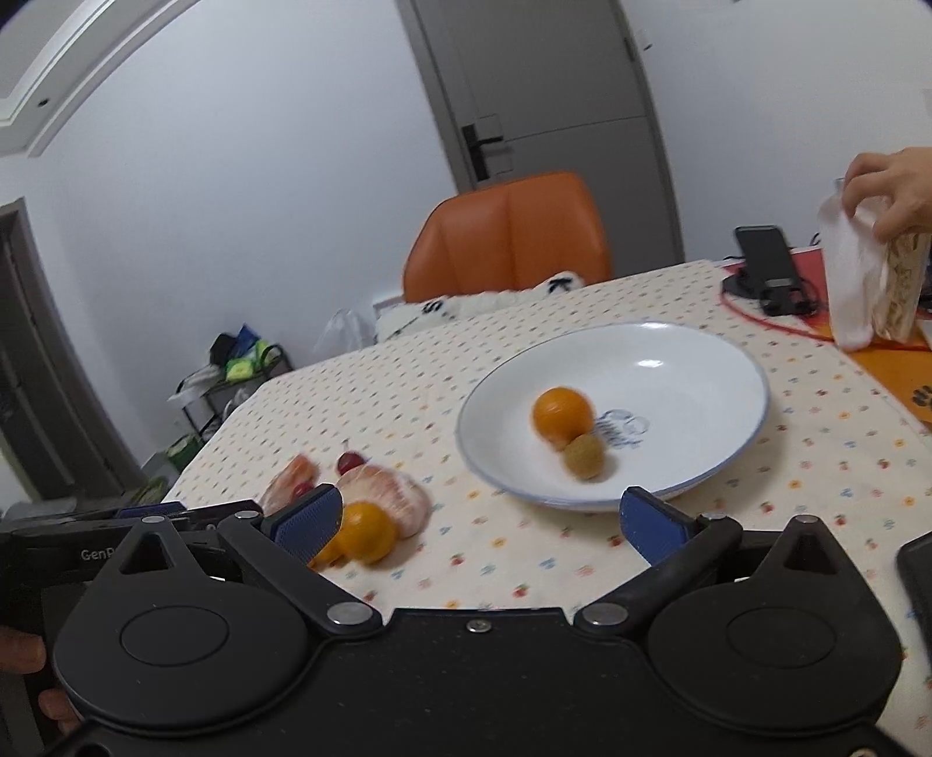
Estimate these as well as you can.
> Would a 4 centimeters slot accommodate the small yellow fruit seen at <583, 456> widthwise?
yes
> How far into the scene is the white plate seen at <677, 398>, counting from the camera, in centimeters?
29.3 centimeters
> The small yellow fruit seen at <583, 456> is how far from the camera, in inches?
9.6 inches
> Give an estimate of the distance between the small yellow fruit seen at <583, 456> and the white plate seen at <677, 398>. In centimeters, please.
10.1 centimeters
